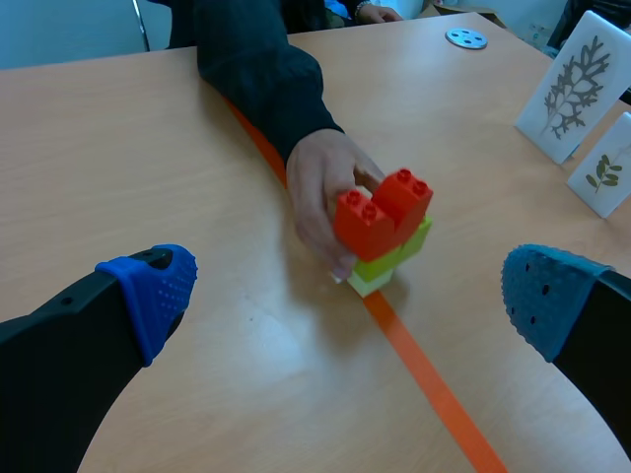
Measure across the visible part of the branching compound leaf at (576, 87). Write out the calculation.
True size ~ 5.0 cm
Edge pixels: (557, 78), (597, 97)
Size in the image = sqrt((597 - 557)**2 + (97 - 78)**2) = 44 px
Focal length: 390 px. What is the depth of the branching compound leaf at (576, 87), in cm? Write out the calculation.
Distance = focal length * true size / size in the image = 390 * 5.0 / 44 = 44.3 cm
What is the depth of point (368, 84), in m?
0.52
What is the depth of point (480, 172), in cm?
43.5
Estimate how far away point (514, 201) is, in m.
0.41
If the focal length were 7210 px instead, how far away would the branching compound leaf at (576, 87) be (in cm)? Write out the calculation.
Distance = focal length * true size / size in the image = 7210 * 5.0 / 44 = 819.3 cm
